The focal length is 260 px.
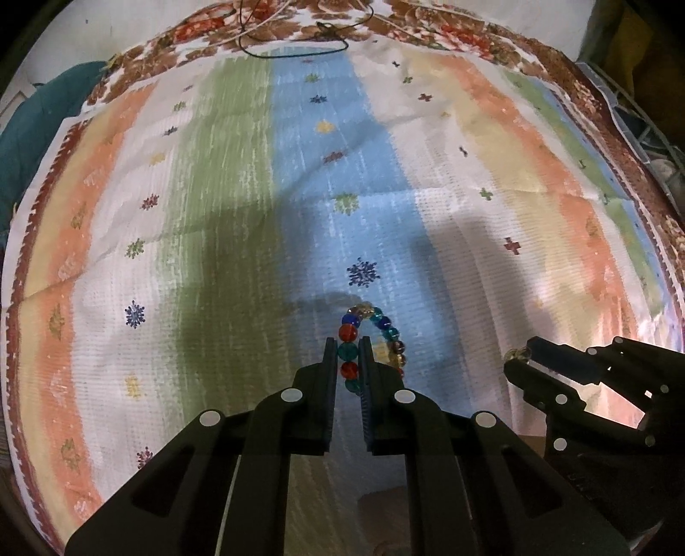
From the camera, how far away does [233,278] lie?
17.8cm

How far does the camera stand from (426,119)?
25.2cm

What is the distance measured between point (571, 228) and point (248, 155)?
0.368m

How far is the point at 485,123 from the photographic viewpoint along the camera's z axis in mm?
276

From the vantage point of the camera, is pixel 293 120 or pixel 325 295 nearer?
pixel 325 295

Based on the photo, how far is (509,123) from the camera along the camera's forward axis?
291 millimetres

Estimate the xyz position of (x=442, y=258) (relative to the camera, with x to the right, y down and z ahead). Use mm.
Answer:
(74, -18, 194)

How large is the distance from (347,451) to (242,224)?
182mm

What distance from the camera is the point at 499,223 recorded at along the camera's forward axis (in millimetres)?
212

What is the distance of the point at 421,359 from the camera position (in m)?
0.169

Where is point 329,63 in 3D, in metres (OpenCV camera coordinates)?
(-0.027, -0.336, 0.300)

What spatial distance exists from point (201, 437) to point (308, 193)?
7.53 inches

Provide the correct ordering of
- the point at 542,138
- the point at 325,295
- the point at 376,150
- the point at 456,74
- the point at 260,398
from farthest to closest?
the point at 456,74, the point at 542,138, the point at 376,150, the point at 325,295, the point at 260,398

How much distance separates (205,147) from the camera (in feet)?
0.727

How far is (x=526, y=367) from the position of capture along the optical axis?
0.123 m

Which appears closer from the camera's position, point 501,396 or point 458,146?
point 501,396

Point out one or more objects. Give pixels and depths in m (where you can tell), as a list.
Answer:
- bracelet (377,342)
- striped cloth (223,180): 0.208 m

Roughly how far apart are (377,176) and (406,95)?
6.86 inches
